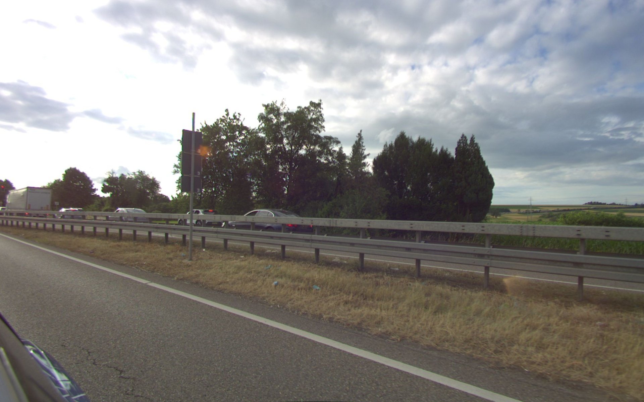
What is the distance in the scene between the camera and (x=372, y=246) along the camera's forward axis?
7.11m

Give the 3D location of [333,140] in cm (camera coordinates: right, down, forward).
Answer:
(138, -482, 2788)

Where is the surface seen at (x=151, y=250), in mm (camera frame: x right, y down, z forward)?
(-5173, 1547, 10476)

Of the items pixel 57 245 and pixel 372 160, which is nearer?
pixel 57 245

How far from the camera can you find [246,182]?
31.4 metres

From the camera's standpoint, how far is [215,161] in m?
30.8

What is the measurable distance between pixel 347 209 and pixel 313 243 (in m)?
14.4

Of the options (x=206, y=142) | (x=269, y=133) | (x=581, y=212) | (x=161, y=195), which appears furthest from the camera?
(x=581, y=212)

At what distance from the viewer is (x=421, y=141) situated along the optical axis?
26742 mm

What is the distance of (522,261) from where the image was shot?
5267mm

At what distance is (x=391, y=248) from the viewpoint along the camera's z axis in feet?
22.2

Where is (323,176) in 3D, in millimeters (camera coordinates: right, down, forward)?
(498, -1739, 25484)

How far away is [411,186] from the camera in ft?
83.6

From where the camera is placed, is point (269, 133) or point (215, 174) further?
point (215, 174)

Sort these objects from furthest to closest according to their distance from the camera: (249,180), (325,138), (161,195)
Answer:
1. (161,195)
2. (249,180)
3. (325,138)

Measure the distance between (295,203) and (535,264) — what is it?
2281 cm

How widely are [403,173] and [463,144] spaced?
4.87 metres

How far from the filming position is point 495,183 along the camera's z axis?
2398 centimetres

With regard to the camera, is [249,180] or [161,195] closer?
[249,180]

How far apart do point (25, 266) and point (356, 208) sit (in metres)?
17.2

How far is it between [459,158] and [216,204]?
22.3m

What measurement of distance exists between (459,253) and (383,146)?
23.8m

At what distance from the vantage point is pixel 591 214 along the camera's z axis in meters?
76.0
